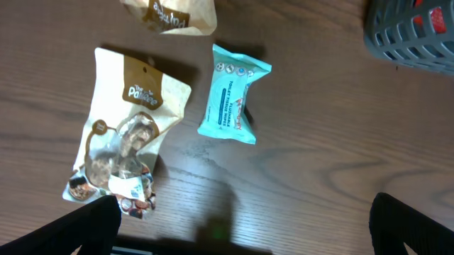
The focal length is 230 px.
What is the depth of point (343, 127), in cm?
35.7
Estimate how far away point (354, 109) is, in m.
0.352
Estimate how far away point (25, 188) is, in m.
0.366
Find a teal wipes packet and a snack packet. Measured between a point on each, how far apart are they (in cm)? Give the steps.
Teal wipes packet: at (238, 69), depth ~ 29.7 cm
Snack packet: at (140, 96), depth ~ 33.1 cm
Gap across the image ~ 14.2 cm
Depth gap = 33.1 - 29.7 = 3.4 cm
Total distance = sqrt(gap across the image**2 + depth gap**2) = sqrt(14.2**2 + 3.4**2) = 14.6 cm
